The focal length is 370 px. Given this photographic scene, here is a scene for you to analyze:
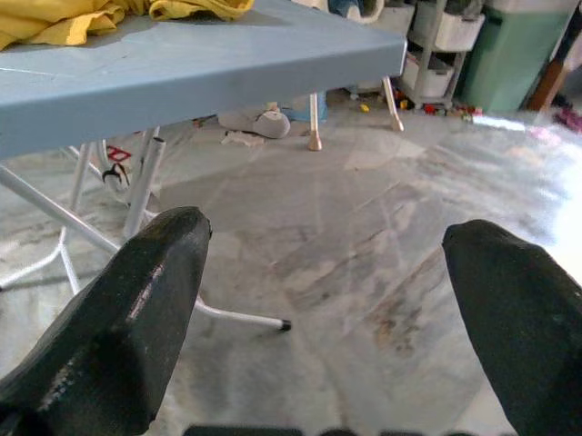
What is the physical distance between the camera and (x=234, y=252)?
3.924ft

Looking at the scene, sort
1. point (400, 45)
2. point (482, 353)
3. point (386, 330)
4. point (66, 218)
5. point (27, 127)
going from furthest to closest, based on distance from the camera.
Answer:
point (386, 330)
point (66, 218)
point (400, 45)
point (27, 127)
point (482, 353)

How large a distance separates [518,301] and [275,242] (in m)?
1.178

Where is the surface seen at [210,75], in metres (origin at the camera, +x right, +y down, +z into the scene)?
(-0.076, -0.135, 0.347)

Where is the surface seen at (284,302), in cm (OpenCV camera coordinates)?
(-2.0, 24.5, 106.5)

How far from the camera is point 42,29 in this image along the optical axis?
364 mm

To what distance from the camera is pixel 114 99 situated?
31.1 centimetres

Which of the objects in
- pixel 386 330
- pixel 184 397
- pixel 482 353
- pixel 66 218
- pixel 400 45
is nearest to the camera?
pixel 482 353

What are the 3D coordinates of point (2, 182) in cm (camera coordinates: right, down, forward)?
(-40.2, -5.0, 50.9)

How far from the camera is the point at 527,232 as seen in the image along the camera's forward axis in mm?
1363

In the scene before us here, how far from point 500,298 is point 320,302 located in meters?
1.024

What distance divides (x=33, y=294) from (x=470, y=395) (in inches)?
47.17

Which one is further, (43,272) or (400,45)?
(43,272)

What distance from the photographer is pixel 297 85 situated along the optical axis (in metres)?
0.401

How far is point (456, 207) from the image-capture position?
144.0cm

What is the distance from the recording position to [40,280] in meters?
1.078

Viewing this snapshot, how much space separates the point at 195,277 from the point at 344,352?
3.102 ft

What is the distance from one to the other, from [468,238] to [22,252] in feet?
4.596

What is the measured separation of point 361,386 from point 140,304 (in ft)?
3.104

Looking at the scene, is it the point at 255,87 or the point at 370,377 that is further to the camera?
the point at 370,377

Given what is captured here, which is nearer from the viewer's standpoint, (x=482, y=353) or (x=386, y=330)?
(x=482, y=353)

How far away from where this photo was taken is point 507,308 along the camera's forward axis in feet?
0.239

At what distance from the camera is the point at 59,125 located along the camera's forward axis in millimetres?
297
